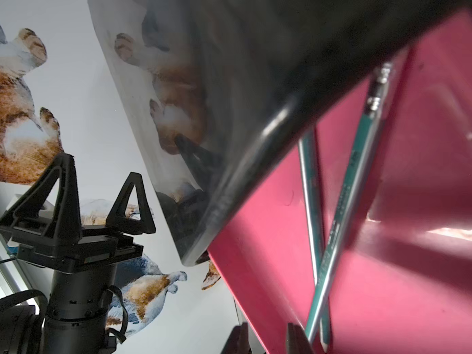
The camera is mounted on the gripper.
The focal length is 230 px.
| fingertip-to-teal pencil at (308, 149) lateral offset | right: 1.6 cm |
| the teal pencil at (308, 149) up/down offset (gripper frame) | up: 6.5 cm |
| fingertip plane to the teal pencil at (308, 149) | 3.3 cm |
